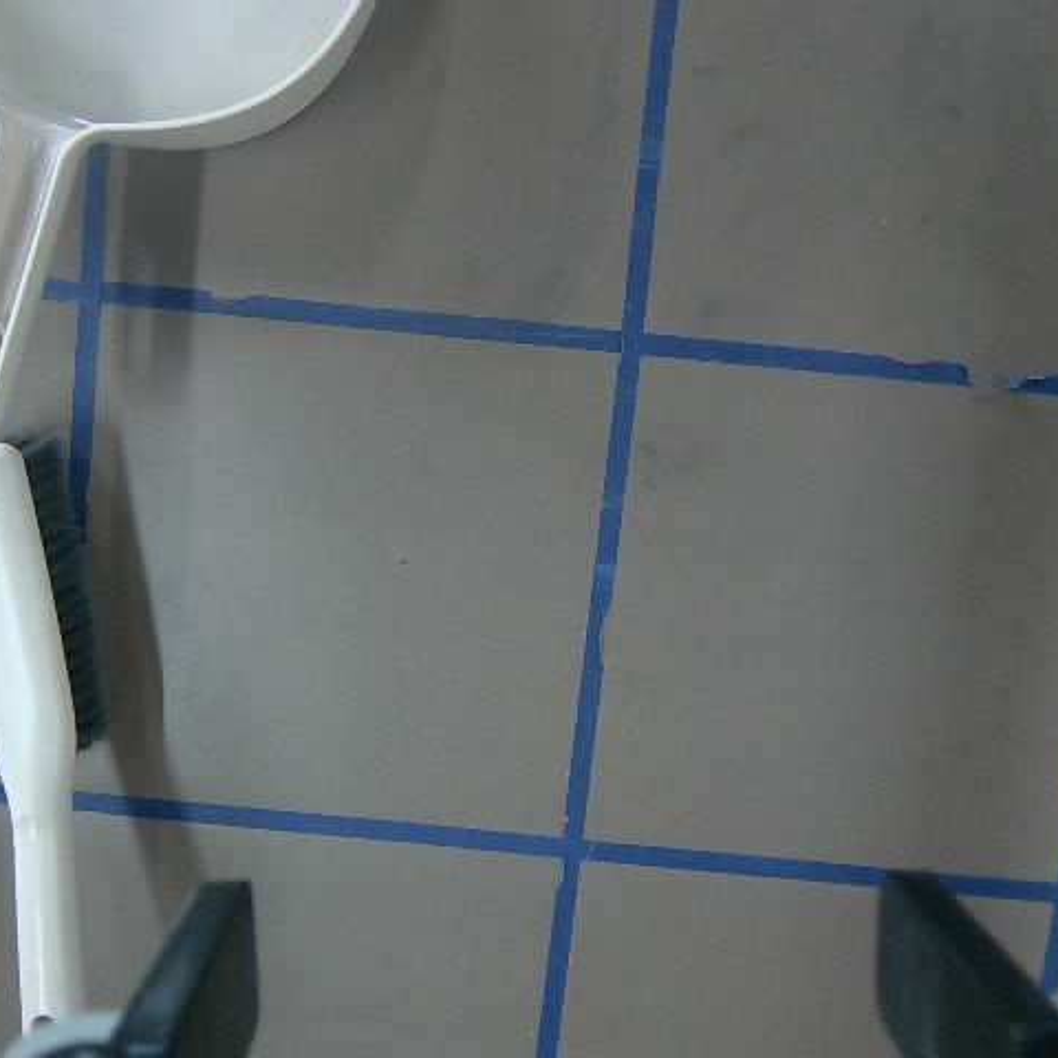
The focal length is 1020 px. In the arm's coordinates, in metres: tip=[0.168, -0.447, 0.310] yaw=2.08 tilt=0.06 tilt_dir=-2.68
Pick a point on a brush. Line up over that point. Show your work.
Brush: pixel (3, 494)
Spot straight below the gripper: (515, 626)
Offset right in the image ~ -0.208 m
Offset up in the image ~ 0.067 m
Image right, in the arm's axes = (cos(yaw), sin(yaw)) = (cos(2.08), sin(2.08)) = (-0.487, 0.873)
Image up, in the arm's axes = (-sin(yaw), cos(yaw)) = (-0.873, -0.487)
Move = offset right * image right + offset up * image up = -0.208 * (-0.487, 0.873) + 0.067 * (-0.873, -0.487) = (0.043, -0.214) m
New position = tip + move = (0.168, -0.447) + (0.043, -0.214) = (0.211, -0.661) m
Length of the move = sqrt(0.043**2 + (-0.214)**2) = 0.218 m
Lined up to begin with (within 0.02 m)? 0.218 >= 0.02, so no
